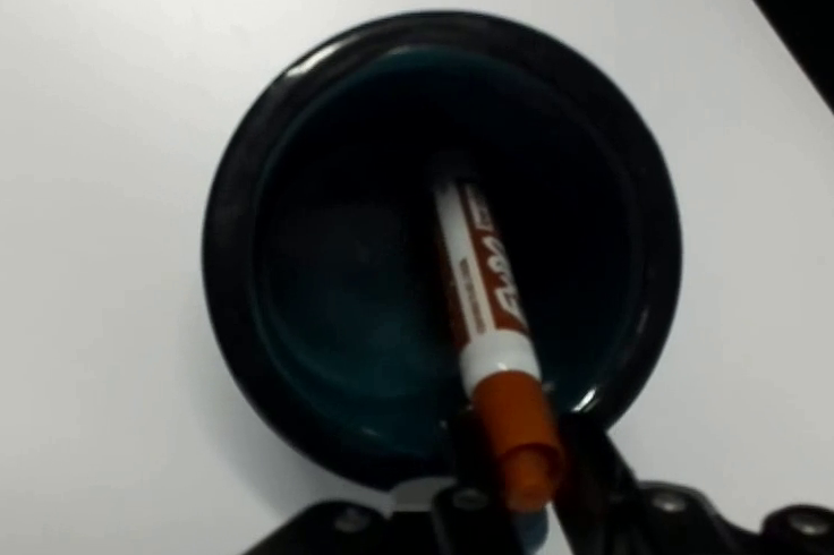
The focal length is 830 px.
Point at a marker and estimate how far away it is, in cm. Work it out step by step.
Position in the image: (483, 270)
Opposite edges: (459, 357), (529, 336)
Size in pixels = √((529 - 459)² + (357 - 336)²) = 73 px
Physical size ≈ 1.5 cm
Distance = focal length × physical size / size in pixels = 830 × 1.5 / 73 = 17.1 cm
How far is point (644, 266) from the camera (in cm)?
17.3
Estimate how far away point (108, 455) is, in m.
0.255
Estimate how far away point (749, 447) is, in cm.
28.8
